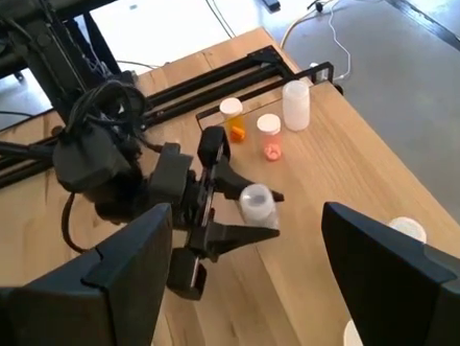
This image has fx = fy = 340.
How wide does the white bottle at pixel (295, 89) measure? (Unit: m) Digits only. 0.03
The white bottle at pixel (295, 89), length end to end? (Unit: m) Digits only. 0.06
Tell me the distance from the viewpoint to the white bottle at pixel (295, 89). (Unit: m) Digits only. 0.41
